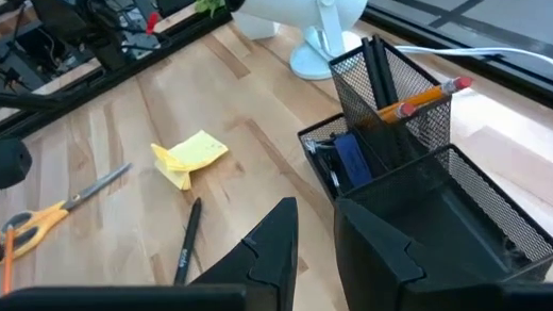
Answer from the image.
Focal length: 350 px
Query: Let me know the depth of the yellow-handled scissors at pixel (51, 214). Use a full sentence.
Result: From the lens, the yellow-handled scissors at pixel (51, 214) is about 448 mm away.
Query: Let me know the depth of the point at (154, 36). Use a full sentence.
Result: From the lens, the point at (154, 36) is about 671 mm away.
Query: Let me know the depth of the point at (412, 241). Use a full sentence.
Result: From the lens, the point at (412, 241) is about 75 mm away.
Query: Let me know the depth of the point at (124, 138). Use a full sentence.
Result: From the lens, the point at (124, 138) is about 522 mm away.
